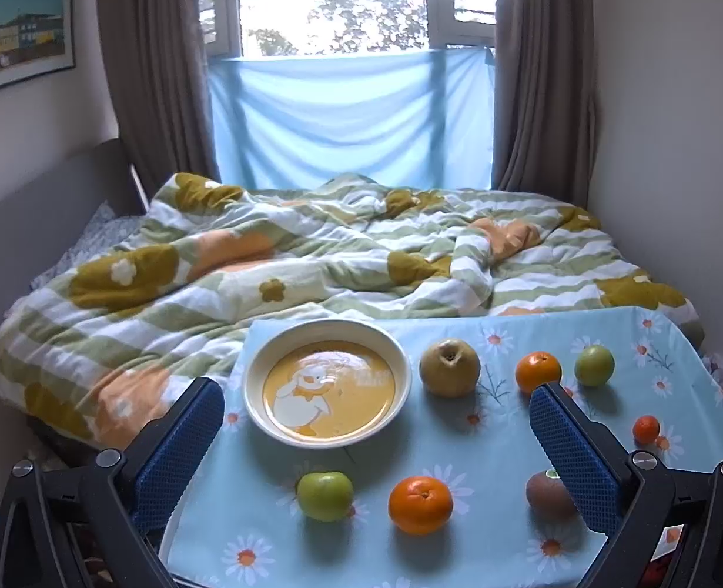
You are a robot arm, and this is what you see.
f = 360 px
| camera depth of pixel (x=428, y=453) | 0.36 metres. |
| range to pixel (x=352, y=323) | 0.49 metres. |
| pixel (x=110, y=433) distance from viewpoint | 0.62 metres. |
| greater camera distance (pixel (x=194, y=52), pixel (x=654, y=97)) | Pixel (x=194, y=52). |
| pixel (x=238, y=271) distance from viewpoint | 0.91 metres. |
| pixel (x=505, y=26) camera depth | 1.06 metres. |
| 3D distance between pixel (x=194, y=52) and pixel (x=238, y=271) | 1.01 metres. |
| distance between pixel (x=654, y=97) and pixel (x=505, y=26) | 0.65 metres. |
